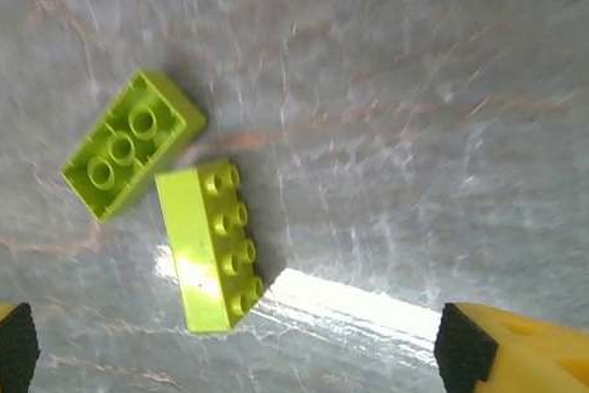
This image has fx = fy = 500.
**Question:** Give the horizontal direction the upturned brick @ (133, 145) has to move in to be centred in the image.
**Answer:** right

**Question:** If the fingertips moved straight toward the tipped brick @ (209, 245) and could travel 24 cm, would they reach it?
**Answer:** yes

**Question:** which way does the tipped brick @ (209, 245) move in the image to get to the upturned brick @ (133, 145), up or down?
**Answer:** up

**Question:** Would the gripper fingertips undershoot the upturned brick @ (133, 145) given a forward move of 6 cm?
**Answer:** yes

